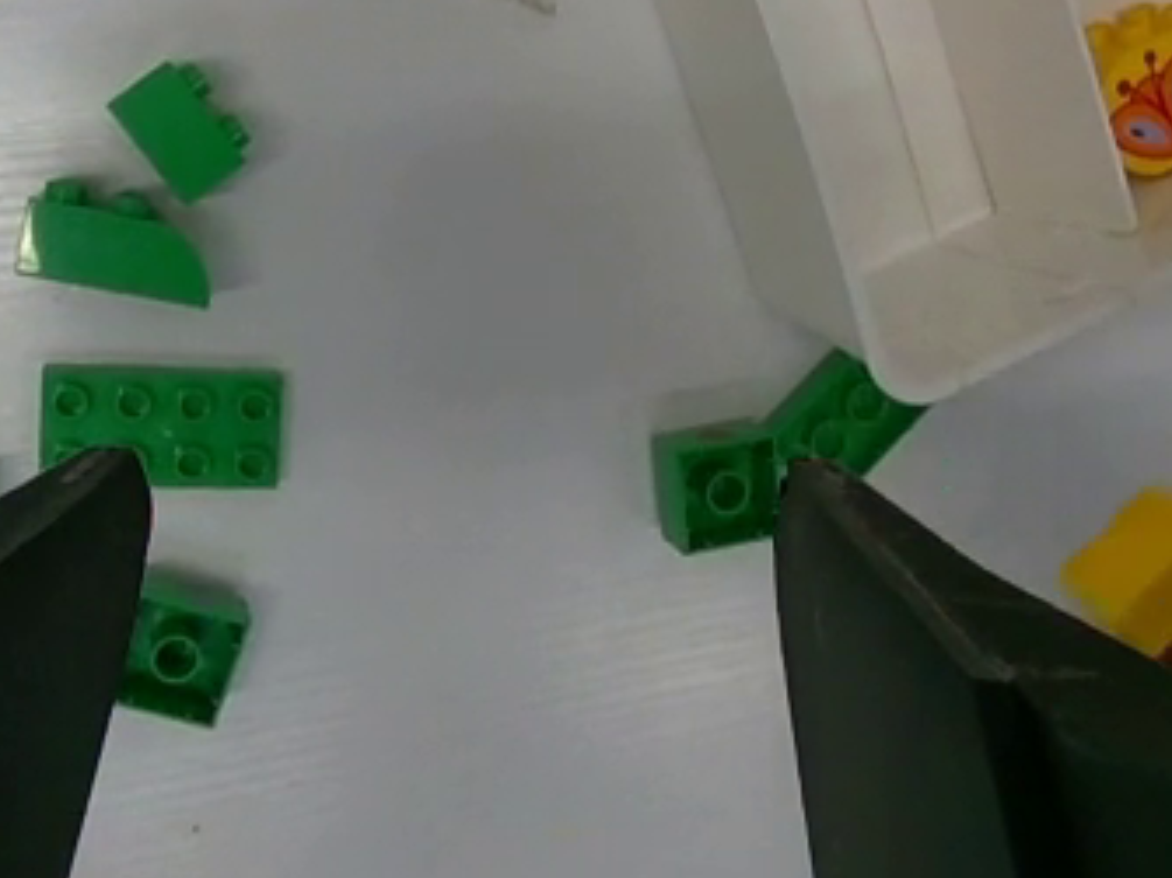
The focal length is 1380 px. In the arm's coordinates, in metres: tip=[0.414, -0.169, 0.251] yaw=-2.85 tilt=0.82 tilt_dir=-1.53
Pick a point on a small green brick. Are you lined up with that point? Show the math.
Small green brick: at (201, 425)
Spot straight below the gripper: (255, 313)
Error right in the picture ≈ -0.016 m
Error up in the picture ≈ -0.029 m
Picture right, in the arm's axes = (cos(yaw), sin(yaw)) = (cos(-2.85), sin(-2.85)) = (-0.958, -0.287)
Picture up, in the arm's axes = (-sin(yaw), cos(yaw)) = (0.287, -0.958)
Move = error right × picture right + error up × picture up = -0.016 × (-0.958, -0.287) + (-0.029) × (0.287, -0.958) = (0.007, 0.032) m
New position = tip + move = (0.414, -0.169) + (0.007, 0.032) = (0.421, -0.137) m
Length of the move = √(0.007² + 0.032²) = 0.033 m
Lined up (within 0.02 m)? 0.033 ≥ 0.02, so no
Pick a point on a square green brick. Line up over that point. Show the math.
Square green brick: at (194, 624)
Spot straight below the gripper: (255, 313)
Error right in the picture ≈ -0.019 m
Error up in the picture ≈ -0.083 m
Picture right, in the arm's axes = (cos(yaw), sin(yaw)) = (cos(-2.85), sin(-2.85)) = (-0.958, -0.287)
Picture up, in the arm's axes = (-sin(yaw), cos(yaw)) = (0.287, -0.958)
Move = error right × picture right + error up × picture up = -0.019 × (-0.958, -0.287) + (-0.083) × (0.287, -0.958) = (-0.006, 0.085) m
New position = tip + move = (0.414, -0.169) + (-0.006, 0.085) = (0.408, -0.084) m
Length of the move = √((-0.006)² + 0.085²) = 0.085 m
Already lined up (within 0.02 m)? 0.085 ≥ 0.02, so no
